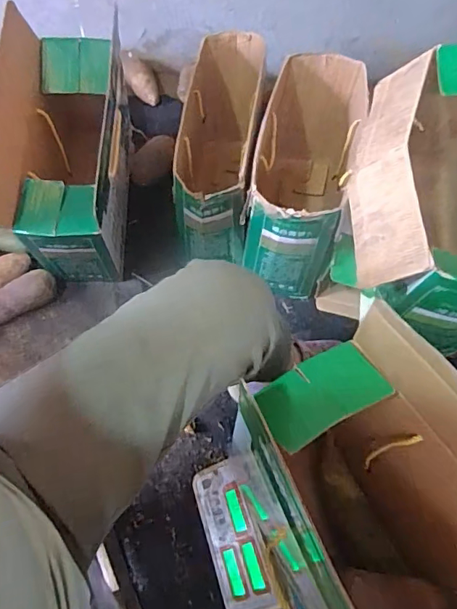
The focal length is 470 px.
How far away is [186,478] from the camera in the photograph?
76.2 cm

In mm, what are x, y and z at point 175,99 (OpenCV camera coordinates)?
(-138, -519, 1150)

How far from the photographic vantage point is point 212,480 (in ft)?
2.38

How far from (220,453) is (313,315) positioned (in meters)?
0.31

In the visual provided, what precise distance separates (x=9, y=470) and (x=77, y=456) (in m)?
0.06

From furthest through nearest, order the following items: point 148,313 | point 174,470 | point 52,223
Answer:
point 174,470 → point 52,223 → point 148,313

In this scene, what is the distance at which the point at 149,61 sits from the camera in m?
1.16

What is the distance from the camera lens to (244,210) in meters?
0.73

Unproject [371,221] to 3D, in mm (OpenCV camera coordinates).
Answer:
(178, -108, 616)

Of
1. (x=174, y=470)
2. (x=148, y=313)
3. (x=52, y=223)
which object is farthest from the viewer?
(x=174, y=470)

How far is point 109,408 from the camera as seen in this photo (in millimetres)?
414

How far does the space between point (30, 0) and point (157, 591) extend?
1245mm

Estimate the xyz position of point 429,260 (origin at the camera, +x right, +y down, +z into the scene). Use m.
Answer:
(0.218, -0.051, 0.547)

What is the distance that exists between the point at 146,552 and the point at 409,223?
591mm

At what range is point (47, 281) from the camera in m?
0.87

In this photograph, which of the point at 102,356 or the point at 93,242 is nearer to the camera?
the point at 102,356

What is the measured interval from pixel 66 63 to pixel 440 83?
1.854 feet

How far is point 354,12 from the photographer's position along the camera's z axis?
104.6 cm

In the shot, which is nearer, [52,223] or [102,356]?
[102,356]

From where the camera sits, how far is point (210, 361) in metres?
0.40

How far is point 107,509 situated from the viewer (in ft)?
1.46

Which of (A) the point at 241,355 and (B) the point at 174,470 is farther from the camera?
(B) the point at 174,470

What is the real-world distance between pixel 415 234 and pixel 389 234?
32 mm
